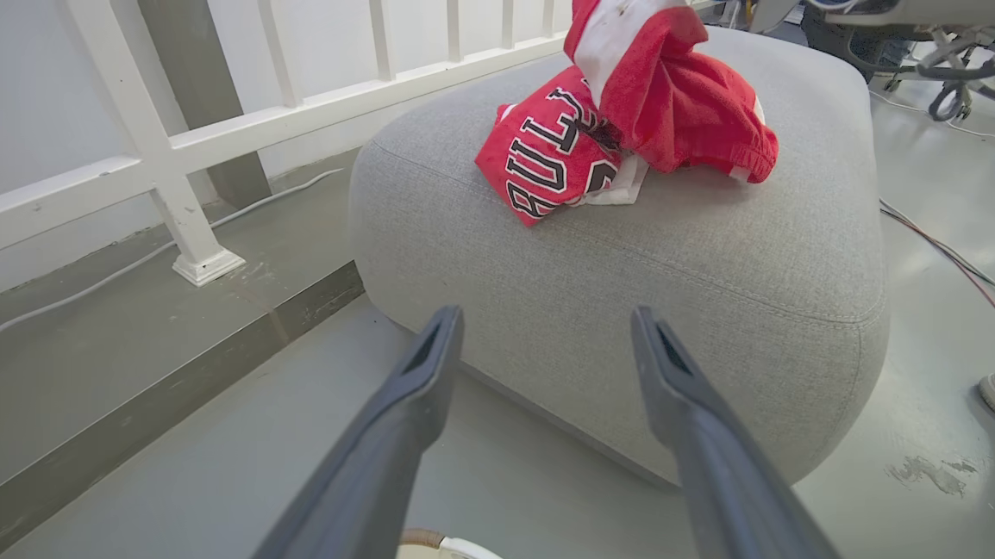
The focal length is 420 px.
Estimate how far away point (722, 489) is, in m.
0.066
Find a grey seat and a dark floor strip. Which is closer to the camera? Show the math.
Grey seat: pixel (757, 250), depth ≈ 32.3 cm
Dark floor strip: pixel (154, 430), depth ≈ 48.4 cm
Comparison: 32.3 < 48.4
Closer: grey seat
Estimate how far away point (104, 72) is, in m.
0.420
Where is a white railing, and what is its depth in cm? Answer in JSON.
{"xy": [154, 156], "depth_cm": 49.4}
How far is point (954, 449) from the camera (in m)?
0.600
